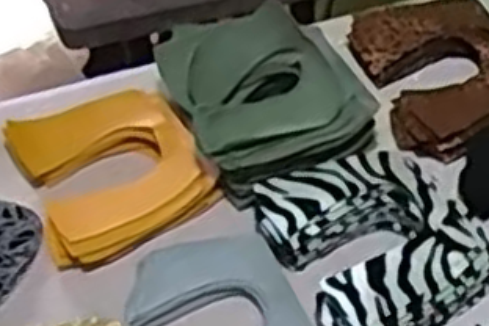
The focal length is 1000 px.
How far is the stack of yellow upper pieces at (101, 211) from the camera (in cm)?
80.5
